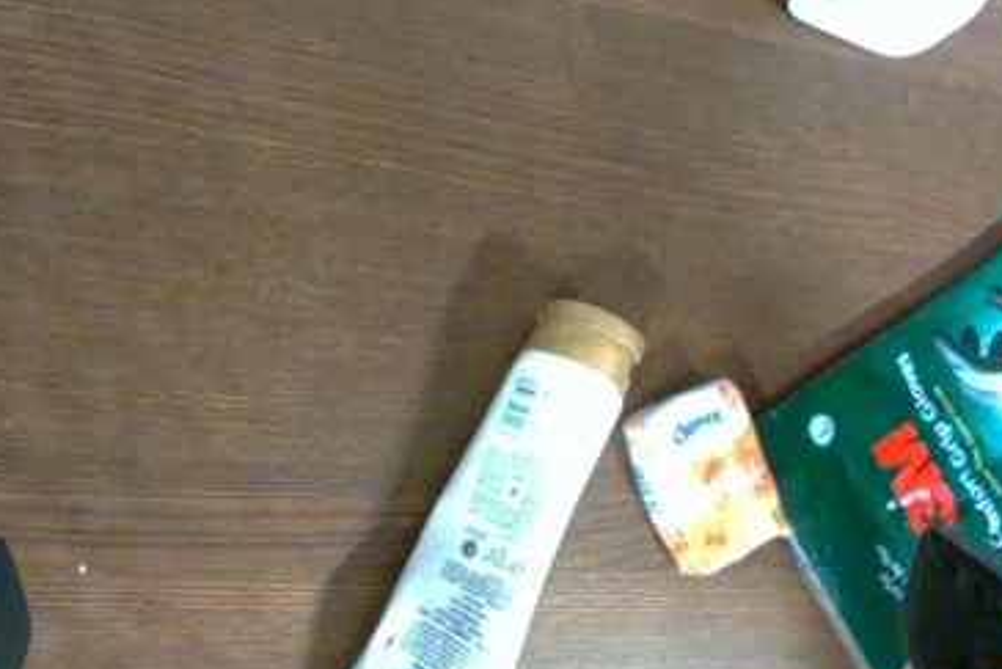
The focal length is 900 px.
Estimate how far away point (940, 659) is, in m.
0.089
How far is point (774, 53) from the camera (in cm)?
48.1
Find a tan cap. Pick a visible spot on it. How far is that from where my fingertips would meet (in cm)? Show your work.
Where the fingertips would meet: pixel (460, 587), depth ~ 9.5 cm
Tan cap: pixel (582, 334), depth ~ 37.1 cm
Ahead = object depth - fingertip depth = 37.1 - 9.5 = 27.6 cm
Right of the fingertips ~ 4.8 cm
Down from the fingertips ~ -0.8 cm
Straight-line distance = sqrt(ahead**2 + right**2 + down**2) = sqrt(27.6**2 + 4.8**2 + (-0.8)**2) = 28.0 cm
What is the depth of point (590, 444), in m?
0.366
